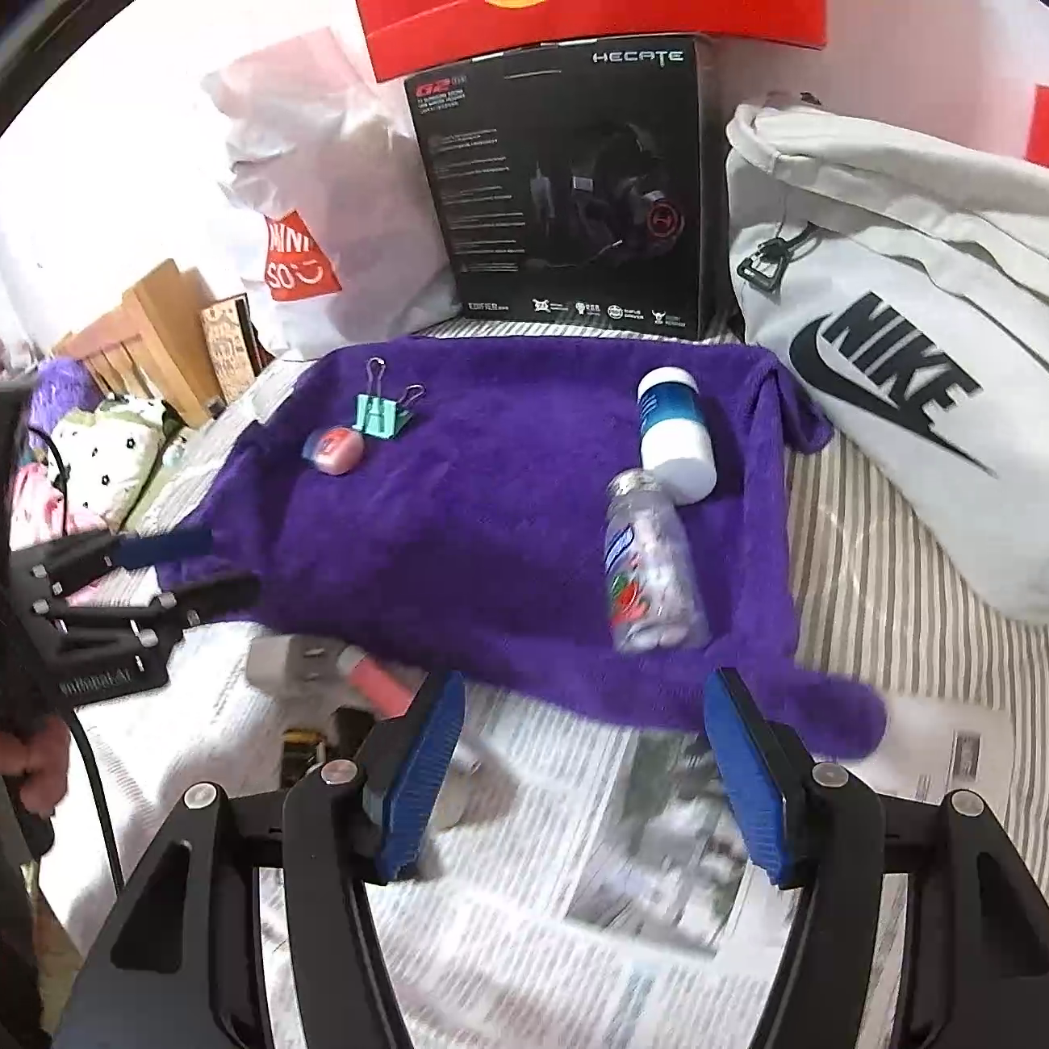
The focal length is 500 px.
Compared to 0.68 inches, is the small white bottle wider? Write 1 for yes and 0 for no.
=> 1
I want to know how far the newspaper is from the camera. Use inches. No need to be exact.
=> 6 inches
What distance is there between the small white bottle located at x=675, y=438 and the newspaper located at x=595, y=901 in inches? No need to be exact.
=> 8 inches
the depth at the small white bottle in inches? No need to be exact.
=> 9 inches
